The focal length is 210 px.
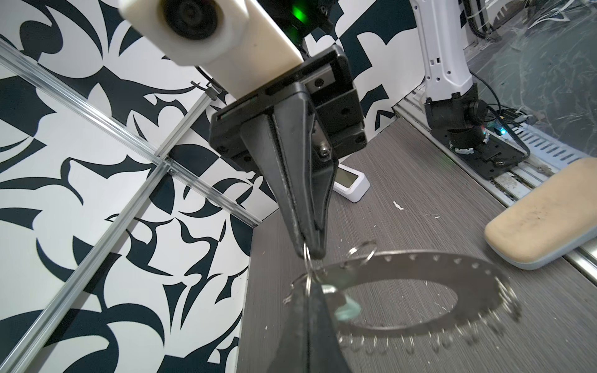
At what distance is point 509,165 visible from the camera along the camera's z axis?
0.39 meters

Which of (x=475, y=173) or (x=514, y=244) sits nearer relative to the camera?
(x=514, y=244)

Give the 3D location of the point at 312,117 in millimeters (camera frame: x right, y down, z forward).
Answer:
(4, -33, 120)

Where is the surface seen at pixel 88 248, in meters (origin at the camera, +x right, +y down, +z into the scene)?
(-0.500, 0.152, 0.479)

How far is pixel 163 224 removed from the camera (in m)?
0.64

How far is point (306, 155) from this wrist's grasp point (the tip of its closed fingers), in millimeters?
64

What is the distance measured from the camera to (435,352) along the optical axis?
320 mm

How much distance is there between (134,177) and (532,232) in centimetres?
93.0

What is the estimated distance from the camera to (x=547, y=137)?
1.245ft

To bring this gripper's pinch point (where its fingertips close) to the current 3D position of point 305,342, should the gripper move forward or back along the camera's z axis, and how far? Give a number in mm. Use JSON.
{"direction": "back", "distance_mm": 31}

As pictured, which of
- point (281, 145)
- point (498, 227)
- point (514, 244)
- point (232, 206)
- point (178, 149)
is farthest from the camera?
point (232, 206)

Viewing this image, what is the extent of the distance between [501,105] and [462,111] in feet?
0.60

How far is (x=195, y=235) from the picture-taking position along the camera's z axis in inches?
28.09

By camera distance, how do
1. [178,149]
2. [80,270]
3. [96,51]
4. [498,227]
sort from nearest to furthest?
[498,227]
[80,270]
[96,51]
[178,149]

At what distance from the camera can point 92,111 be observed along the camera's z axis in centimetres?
63.0

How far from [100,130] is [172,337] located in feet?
1.99

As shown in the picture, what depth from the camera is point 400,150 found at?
0.60 meters

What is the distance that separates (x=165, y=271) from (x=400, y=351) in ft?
1.97

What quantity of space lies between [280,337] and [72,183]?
62.8 centimetres

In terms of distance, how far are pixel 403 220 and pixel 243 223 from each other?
0.68 meters

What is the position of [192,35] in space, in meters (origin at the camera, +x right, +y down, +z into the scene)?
(-0.043, -0.051, 0.079)

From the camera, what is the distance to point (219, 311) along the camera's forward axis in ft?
2.09

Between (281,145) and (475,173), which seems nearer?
(281,145)

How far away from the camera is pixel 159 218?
646 millimetres

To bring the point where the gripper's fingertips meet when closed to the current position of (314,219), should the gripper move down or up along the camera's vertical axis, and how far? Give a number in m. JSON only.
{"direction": "up", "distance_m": 0.031}

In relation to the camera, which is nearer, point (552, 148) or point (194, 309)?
point (552, 148)

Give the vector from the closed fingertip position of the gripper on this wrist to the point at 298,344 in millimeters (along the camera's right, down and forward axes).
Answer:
(-2, -5, -33)
